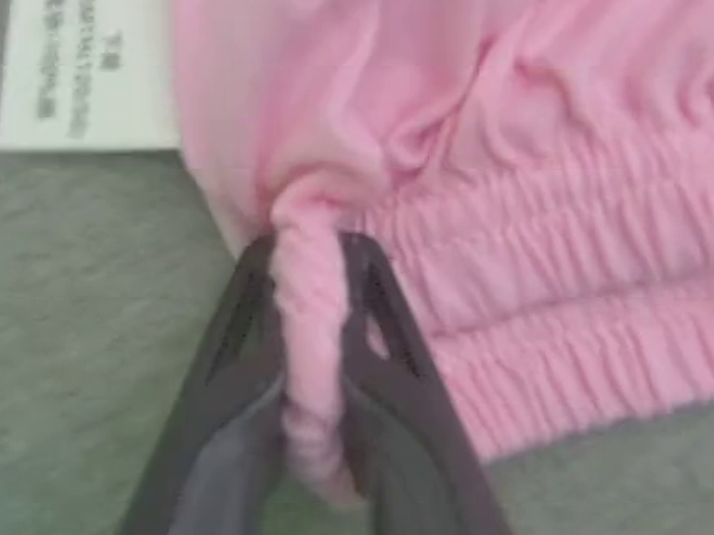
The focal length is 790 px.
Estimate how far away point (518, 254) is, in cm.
10.0
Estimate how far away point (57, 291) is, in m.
0.100
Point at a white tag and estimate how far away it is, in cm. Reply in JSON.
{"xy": [89, 58], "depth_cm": 10.5}
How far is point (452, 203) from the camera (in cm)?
10.1
